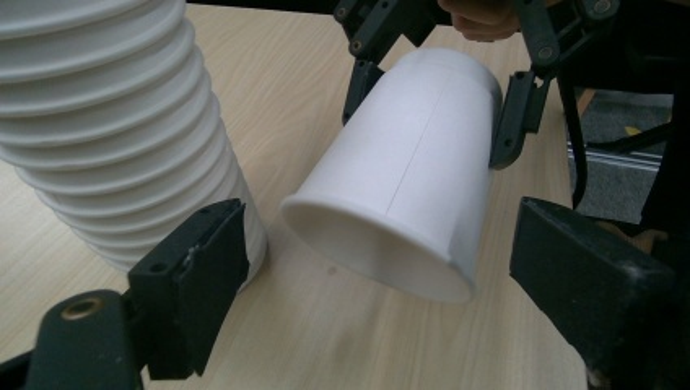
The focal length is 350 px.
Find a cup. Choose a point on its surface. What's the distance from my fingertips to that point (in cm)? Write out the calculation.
Where the fingertips would meet: at (375, 218), depth ≈ 11.4 cm
Cup: at (384, 208), depth ≈ 10.9 cm
Forward = object depth - fingertip depth = 10.9 - 11.4 = -0.5 cm
Right of the fingertips ≈ 0.3 cm
Down from the fingertips ≈ -0.3 cm
Distance = sqrt(forward^2 + right^2 + down^2) = sqrt((-0.5)^2 + 0.3^2 + (-0.3)^2) = 0.7 cm
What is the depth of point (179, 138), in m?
0.145
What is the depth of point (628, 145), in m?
1.108
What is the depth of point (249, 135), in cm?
33.5
